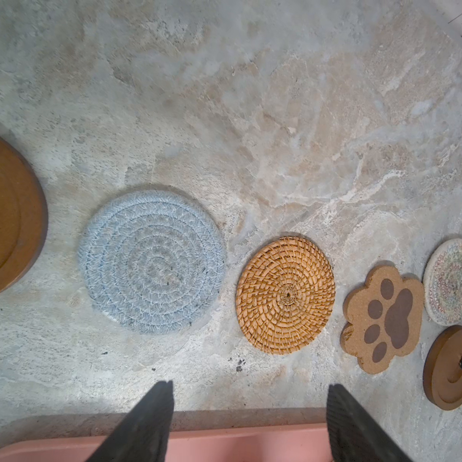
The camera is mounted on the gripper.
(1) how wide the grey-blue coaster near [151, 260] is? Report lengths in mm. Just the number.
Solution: 105
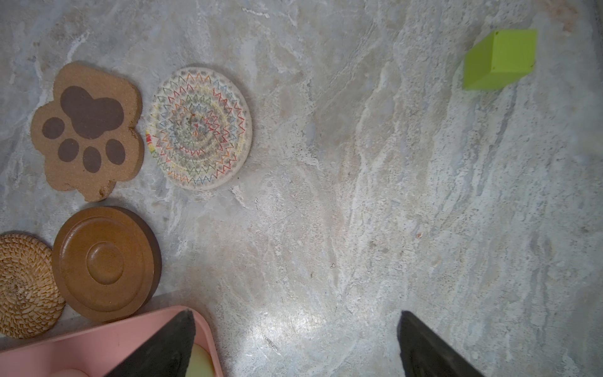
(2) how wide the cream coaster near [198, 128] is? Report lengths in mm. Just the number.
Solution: 108
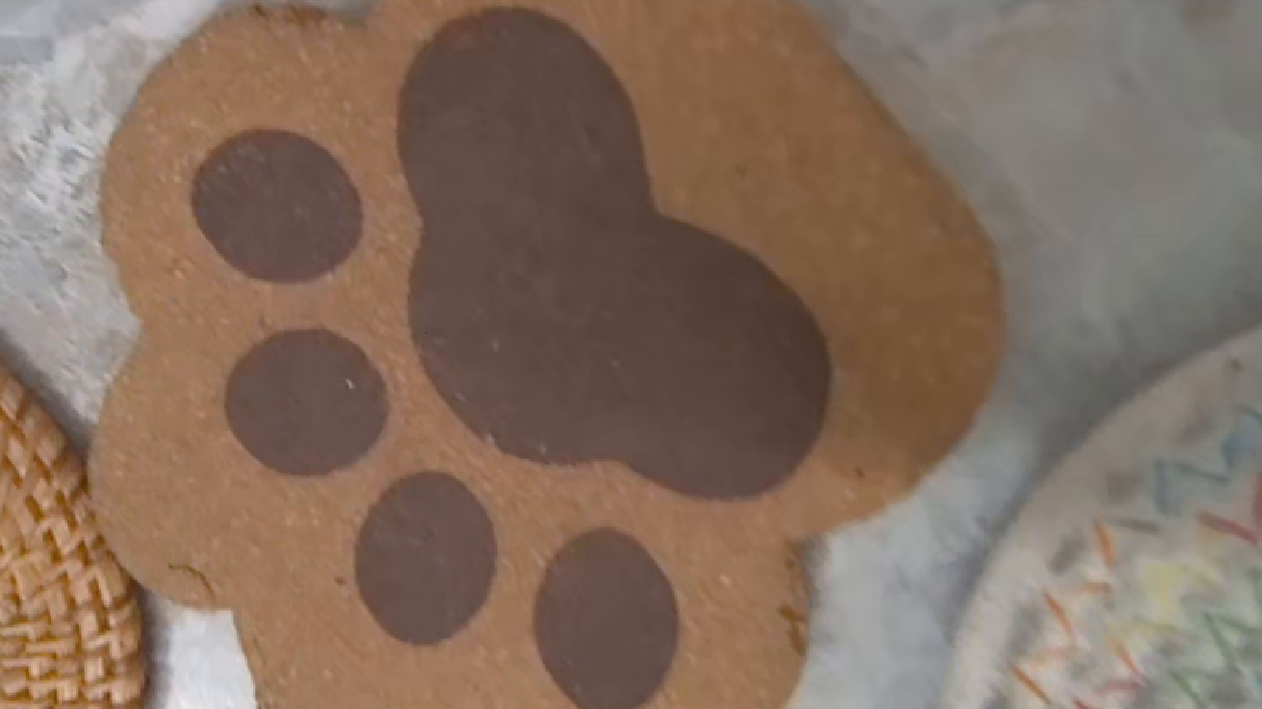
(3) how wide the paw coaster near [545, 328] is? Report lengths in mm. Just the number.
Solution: 117
